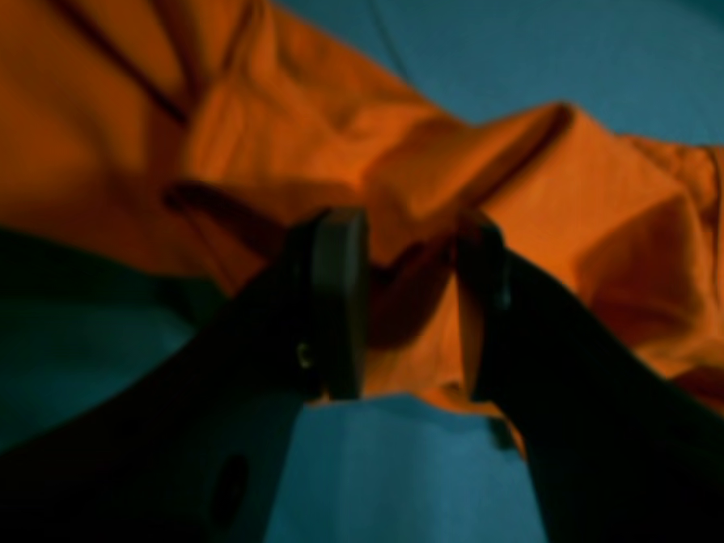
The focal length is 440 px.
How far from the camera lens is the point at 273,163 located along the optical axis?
12.8 centimetres

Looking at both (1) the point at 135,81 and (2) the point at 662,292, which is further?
(1) the point at 135,81

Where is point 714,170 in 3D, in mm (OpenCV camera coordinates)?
(128, -37, 148)

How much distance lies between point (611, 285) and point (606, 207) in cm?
2.3

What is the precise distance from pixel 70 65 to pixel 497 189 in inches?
5.78

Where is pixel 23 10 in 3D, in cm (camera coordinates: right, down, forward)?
(-11.4, -8.8, 15.9)

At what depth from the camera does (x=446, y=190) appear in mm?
121

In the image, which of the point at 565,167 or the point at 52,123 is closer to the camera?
the point at 565,167

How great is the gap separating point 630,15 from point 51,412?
0.908 ft

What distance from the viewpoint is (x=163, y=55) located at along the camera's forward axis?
0.151 m

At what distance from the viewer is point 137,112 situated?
0.156 m

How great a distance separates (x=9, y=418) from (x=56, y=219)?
71 millimetres

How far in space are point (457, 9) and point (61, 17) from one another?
14.3cm

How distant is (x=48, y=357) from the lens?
0.166 metres

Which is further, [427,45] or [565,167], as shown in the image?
[427,45]

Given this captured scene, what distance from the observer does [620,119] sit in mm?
178

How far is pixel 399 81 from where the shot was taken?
17.0cm

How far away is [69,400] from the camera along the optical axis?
0.545ft

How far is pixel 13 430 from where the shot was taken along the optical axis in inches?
6.45

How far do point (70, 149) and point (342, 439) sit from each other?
0.137m

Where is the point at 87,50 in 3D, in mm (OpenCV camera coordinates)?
(-91, -74, 157)
